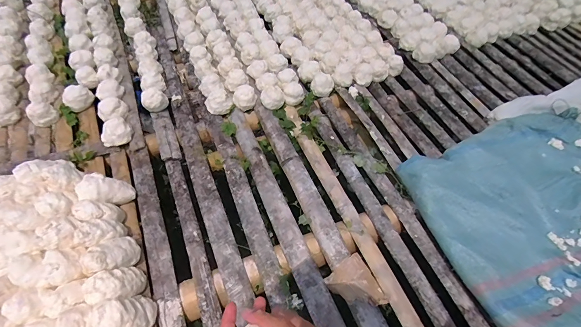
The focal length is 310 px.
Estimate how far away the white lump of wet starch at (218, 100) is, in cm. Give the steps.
Endpoints: (204, 102), (233, 102)
Physical span ≈ 8.6 cm
Span in the image = 233 − 204 = 29 px
Distance from the camera = focal length × physical span ÷ span in the image = 310 × 8.6 ÷ 29 = 91.9 cm
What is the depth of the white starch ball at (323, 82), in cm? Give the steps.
Endpoints: (321, 71), (321, 97)
Physical span ≈ 8.3 cm
Span in the image = 97 − 71 = 26 px
Distance from the camera = focal length × physical span ÷ span in the image = 310 × 8.3 ÷ 26 = 99.0 cm
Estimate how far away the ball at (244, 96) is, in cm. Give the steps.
Endpoints: (244, 84), (244, 111)
Physical span ≈ 8.2 cm
Span in the image = 111 − 84 = 27 px
Distance from the camera = focal length × physical span ÷ span in the image = 310 × 8.2 ÷ 27 = 94.1 cm
